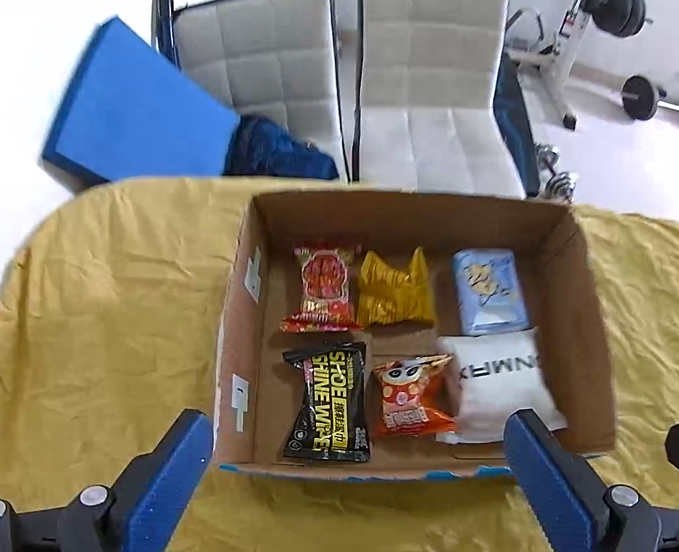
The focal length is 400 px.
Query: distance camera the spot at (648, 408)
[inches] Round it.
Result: approx. 14 inches
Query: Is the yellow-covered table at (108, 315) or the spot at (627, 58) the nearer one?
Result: the yellow-covered table at (108, 315)
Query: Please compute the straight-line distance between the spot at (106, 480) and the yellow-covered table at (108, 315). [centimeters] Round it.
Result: approx. 19 centimeters
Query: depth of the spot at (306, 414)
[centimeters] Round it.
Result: approx. 36 centimeters
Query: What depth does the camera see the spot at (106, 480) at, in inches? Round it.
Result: approx. 13 inches
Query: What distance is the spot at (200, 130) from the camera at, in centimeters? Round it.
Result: approx. 76 centimeters
